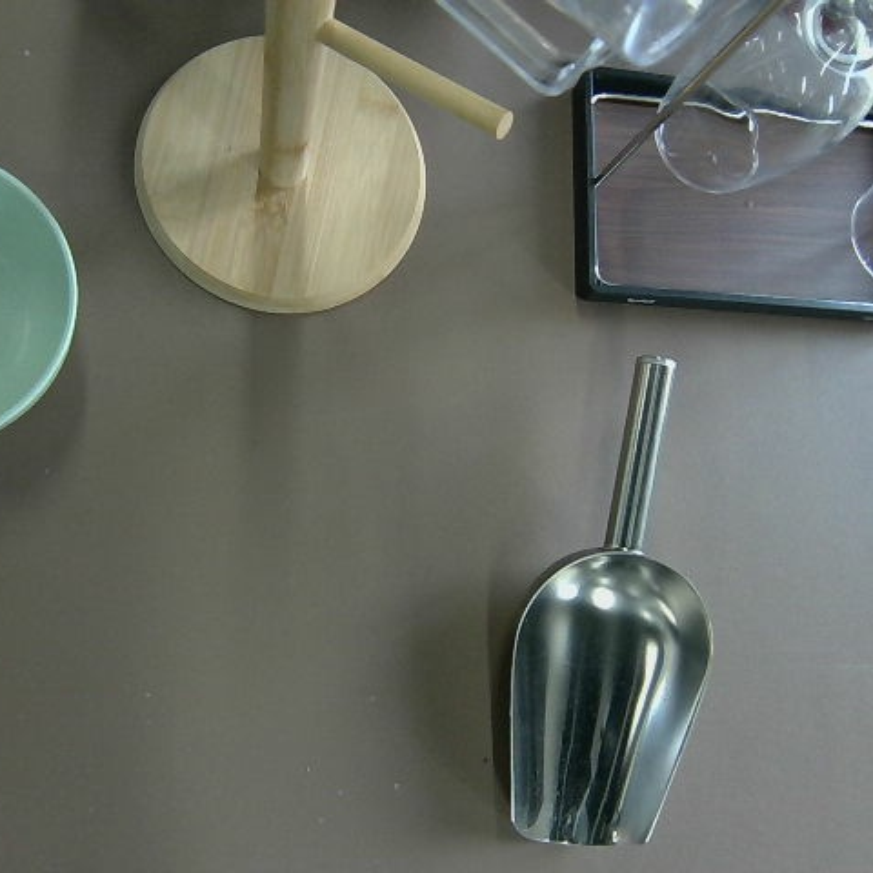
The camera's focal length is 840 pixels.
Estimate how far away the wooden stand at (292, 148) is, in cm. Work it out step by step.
Real size ≈ 14.5 cm
Edge pixels: (189, 63), (408, 244)
Size in the image = √((408 − 189)² + (244 − 63)²) = 284 px
Depth = focal length × real size ÷ size in the image = 840 × 14.5 ÷ 284 = 42.9 cm
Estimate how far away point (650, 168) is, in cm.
47.6
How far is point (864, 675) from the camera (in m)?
0.456
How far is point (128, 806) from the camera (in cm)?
38.2
